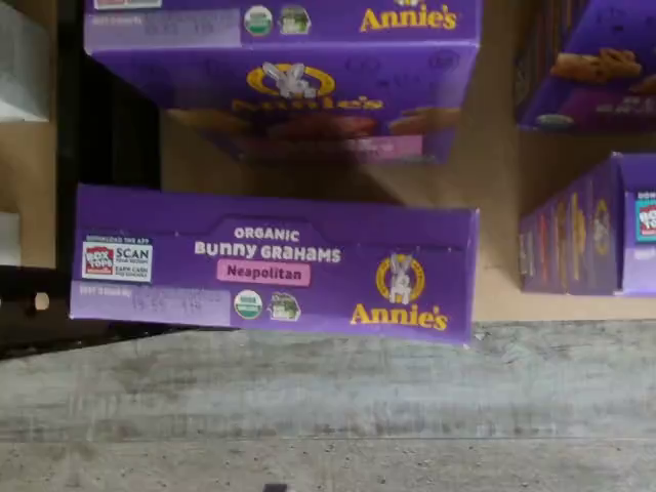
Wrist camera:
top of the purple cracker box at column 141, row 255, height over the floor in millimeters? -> 277 millimeters
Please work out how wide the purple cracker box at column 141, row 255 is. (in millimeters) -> 43 millimeters
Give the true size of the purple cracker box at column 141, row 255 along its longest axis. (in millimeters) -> 134 millimeters
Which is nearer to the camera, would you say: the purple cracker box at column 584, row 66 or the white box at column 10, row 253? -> The purple cracker box
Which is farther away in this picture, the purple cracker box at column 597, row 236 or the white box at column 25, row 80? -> The white box
